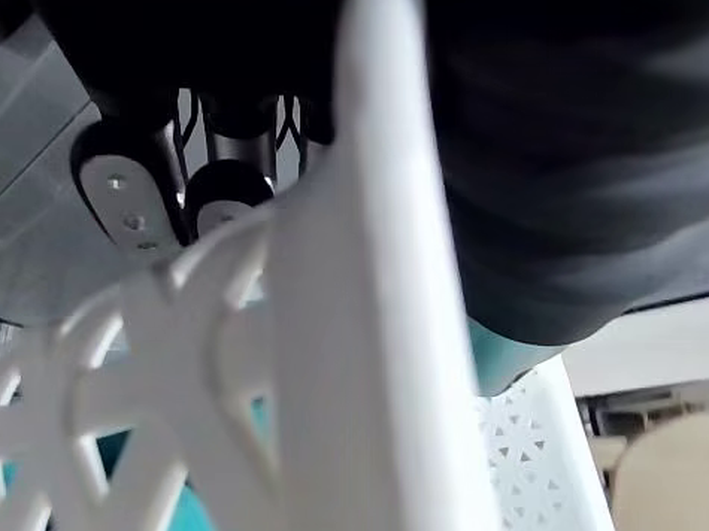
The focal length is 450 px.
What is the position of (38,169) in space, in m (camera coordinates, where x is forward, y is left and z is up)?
(0.308, 0.214, 0.064)

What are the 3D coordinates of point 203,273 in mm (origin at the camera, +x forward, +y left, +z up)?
(66, 22, -1)

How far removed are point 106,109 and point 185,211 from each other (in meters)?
0.025

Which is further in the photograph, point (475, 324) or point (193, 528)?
point (475, 324)

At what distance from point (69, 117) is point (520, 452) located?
30.6cm

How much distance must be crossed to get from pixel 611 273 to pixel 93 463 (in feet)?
0.280

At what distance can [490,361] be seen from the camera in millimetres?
99

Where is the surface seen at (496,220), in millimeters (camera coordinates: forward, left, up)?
(66, -20, 6)

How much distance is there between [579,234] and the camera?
63 mm

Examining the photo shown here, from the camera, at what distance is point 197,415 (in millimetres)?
59

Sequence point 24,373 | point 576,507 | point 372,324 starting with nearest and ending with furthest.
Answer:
point 372,324 < point 24,373 < point 576,507

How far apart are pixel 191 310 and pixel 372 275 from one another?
2.9cm

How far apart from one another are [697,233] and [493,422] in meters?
0.145

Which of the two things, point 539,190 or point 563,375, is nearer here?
point 539,190

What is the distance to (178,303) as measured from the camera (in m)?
0.066

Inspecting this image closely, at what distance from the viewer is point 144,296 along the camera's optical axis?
0.071m

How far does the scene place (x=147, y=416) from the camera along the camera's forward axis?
6.4cm

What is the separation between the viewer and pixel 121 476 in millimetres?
64

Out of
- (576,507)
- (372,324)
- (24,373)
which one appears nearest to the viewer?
(372,324)

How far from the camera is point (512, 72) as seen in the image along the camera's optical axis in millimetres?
54

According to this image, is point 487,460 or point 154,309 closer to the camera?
point 154,309

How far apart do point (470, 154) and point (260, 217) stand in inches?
1.20

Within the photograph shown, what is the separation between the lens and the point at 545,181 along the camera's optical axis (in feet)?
0.195
